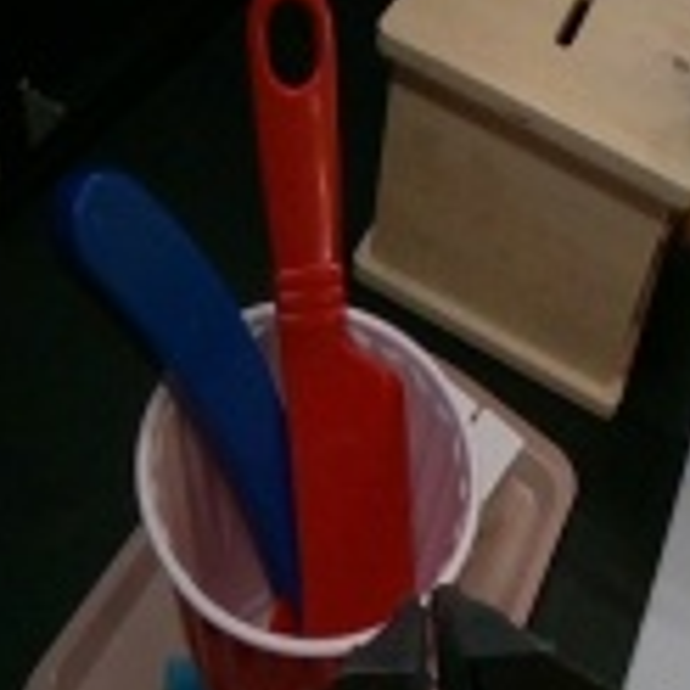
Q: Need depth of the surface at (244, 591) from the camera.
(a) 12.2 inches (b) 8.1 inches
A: (a)
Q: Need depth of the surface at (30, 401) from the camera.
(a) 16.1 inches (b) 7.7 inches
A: (a)
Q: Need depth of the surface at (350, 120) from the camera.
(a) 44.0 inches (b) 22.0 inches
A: (b)
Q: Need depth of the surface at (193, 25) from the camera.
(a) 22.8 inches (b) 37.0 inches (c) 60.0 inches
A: (a)
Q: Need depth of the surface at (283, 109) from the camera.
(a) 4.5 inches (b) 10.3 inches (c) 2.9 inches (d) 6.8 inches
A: (b)
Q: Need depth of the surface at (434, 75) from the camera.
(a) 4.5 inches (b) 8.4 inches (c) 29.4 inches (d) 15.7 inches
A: (d)
